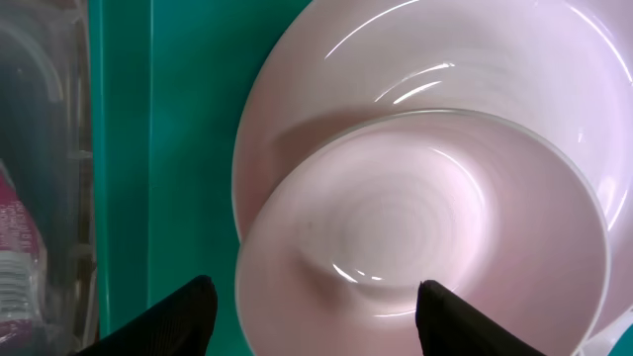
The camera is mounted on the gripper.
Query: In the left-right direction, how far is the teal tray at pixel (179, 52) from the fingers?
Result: Left by 5.6 centimeters
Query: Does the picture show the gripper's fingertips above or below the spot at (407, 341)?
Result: Above
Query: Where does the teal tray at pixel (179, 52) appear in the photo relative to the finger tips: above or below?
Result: Above
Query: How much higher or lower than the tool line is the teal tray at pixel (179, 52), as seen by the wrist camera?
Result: Up by 6.1 centimeters
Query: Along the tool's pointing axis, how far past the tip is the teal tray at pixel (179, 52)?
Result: 6.9 centimeters
